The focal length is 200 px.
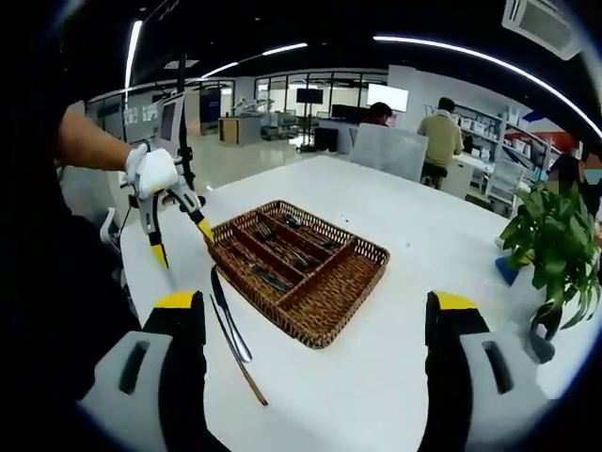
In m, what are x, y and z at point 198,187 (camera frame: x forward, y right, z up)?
(2.676, -1.708, 0.332)

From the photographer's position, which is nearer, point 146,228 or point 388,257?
point 146,228

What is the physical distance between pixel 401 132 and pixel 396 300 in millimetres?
972

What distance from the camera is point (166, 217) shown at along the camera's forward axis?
535 millimetres

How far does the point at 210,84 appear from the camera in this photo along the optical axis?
4875 mm

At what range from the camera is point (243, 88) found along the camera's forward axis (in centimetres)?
536.8

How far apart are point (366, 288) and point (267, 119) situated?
5855 millimetres

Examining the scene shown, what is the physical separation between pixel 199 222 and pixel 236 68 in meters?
6.833

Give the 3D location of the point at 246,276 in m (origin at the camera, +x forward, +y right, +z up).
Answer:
(0.379, -0.132, -0.137)

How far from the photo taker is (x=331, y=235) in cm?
49.4

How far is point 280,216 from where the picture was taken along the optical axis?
574mm

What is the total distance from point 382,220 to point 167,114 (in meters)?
0.954

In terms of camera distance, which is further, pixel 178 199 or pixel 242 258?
pixel 242 258

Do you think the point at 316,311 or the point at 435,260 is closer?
the point at 316,311

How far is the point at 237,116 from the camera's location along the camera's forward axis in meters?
4.835

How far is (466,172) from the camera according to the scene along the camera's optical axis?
207.2cm

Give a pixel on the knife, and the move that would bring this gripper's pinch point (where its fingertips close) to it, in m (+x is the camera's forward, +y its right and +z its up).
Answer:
[229, 314], offset (0.172, -0.157, -0.133)

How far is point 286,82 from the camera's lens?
5109 millimetres
